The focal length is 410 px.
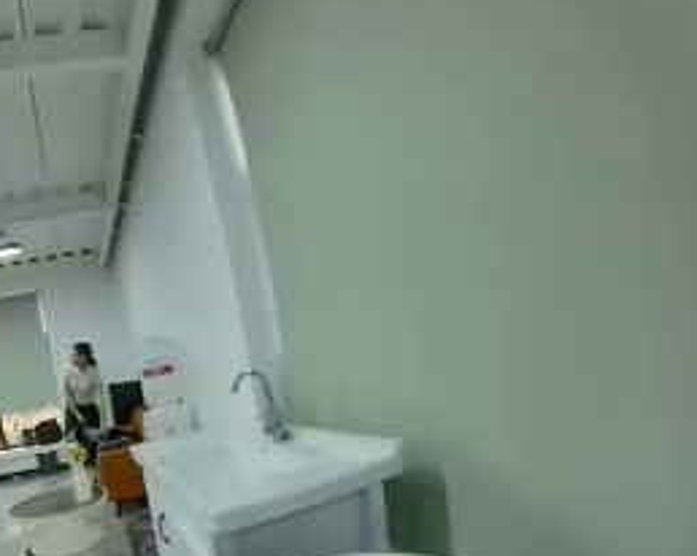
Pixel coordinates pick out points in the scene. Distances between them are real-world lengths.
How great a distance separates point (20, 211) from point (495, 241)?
3825 millimetres

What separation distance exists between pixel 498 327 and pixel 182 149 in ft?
5.791

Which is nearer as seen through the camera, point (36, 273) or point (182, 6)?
point (182, 6)

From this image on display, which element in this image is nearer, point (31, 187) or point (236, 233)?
point (236, 233)

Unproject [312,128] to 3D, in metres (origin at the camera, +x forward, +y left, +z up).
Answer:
(1.460, 0.101, 0.511)

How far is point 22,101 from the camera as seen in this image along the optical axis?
203.4cm

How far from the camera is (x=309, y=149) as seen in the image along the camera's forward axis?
4.856 feet

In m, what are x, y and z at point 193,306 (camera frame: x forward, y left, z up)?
(2.212, 0.849, -0.139)

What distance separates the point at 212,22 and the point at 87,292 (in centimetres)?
416.2

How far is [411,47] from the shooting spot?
1.084m

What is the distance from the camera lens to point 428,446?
112.3 cm

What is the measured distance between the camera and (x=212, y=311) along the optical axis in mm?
1940

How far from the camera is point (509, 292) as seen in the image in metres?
0.952

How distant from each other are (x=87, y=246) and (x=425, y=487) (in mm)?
5206

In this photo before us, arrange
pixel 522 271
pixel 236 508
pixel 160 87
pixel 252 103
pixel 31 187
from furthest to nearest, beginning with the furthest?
pixel 31 187 → pixel 160 87 → pixel 252 103 → pixel 522 271 → pixel 236 508

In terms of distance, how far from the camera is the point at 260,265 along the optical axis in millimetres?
1787

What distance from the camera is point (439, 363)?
1105 millimetres

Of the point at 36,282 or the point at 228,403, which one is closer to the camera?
the point at 228,403

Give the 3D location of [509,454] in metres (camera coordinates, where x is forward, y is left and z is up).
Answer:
(0.935, -0.387, -0.371)

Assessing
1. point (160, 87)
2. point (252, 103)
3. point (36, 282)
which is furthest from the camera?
point (36, 282)

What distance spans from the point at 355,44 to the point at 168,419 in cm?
218.9

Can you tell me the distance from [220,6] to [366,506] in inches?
82.56

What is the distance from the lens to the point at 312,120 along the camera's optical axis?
1.452m
